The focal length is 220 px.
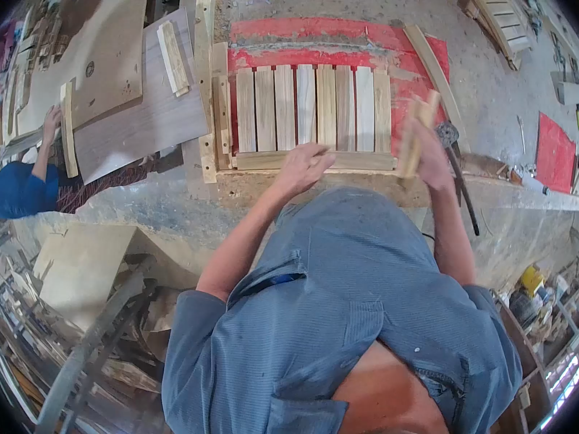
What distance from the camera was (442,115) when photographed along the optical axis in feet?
1.542

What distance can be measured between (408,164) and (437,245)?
0.174 metres

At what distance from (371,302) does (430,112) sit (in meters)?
0.349

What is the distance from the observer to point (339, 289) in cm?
21.2

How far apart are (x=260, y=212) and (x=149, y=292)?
1.921m

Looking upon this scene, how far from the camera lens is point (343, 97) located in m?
0.489

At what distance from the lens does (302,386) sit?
13.2cm

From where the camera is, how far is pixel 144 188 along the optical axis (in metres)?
1.436

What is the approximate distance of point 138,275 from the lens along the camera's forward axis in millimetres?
1471

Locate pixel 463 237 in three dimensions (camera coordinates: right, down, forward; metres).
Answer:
(0.341, 0.043, 0.335)

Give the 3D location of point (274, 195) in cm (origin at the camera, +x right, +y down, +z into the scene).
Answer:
(-2.9, -4.1, 41.7)

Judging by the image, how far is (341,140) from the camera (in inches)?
21.15

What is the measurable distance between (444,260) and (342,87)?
0.459m

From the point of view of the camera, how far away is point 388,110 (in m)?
0.489

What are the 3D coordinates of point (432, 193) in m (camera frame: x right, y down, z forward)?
(0.282, -0.045, 0.373)

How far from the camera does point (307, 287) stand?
0.220 meters

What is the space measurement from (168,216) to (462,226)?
5.665ft
